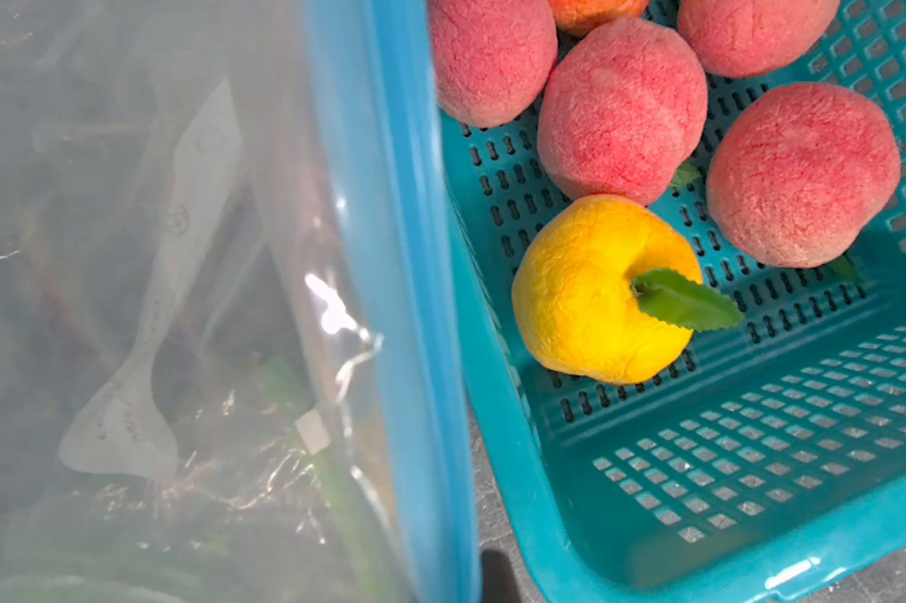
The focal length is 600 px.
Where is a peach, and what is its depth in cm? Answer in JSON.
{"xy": [626, 87], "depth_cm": 24.1}
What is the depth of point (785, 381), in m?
0.268
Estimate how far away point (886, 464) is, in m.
0.184
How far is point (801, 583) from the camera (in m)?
0.164
